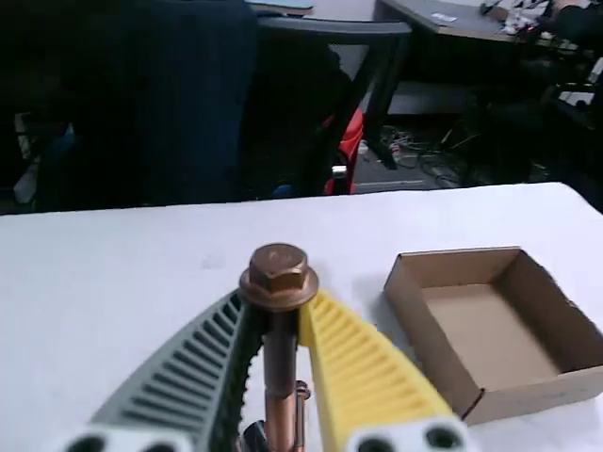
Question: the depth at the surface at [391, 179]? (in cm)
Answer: That's 219 cm.

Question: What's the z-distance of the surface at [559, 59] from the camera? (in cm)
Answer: Approximately 223 cm.

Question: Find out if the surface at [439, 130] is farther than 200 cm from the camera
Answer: Yes

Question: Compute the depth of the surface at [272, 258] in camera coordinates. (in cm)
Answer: Roughly 12 cm.

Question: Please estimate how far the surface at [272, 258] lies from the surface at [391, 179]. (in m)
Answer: ~2.14 m

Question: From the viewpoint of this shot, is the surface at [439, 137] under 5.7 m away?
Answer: Yes

